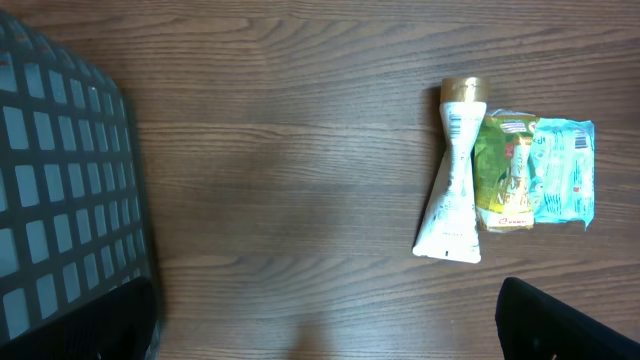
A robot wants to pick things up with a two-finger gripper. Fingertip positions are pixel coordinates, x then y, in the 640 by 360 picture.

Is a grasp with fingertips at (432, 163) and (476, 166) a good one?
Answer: Yes

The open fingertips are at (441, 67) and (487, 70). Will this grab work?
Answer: No

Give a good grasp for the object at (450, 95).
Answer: [[429, 173], [473, 175]]

